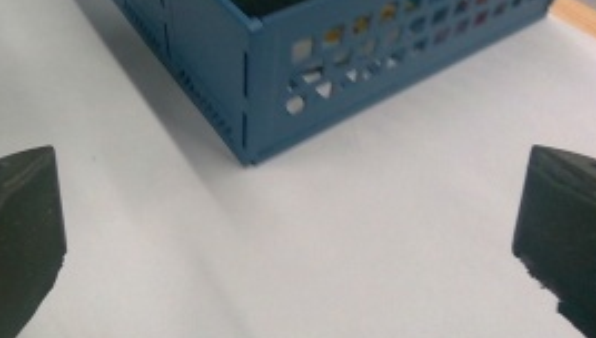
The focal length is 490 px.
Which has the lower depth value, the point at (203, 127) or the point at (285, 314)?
The point at (285, 314).
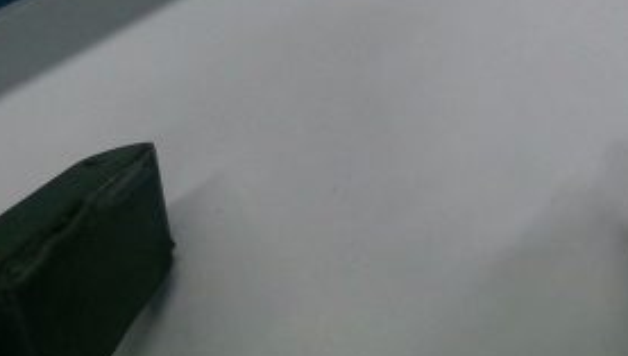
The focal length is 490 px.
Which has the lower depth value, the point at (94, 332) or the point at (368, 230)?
The point at (94, 332).
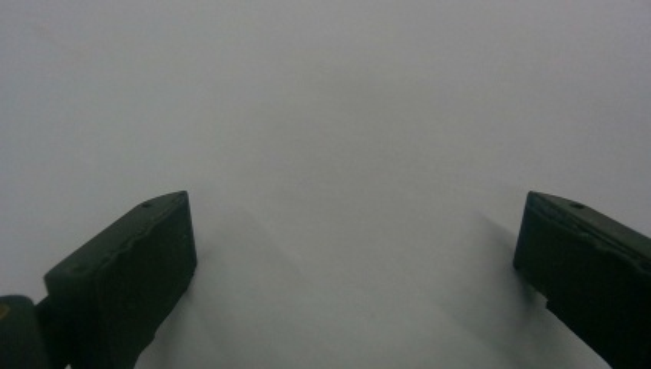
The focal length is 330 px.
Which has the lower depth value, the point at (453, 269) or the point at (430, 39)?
The point at (453, 269).
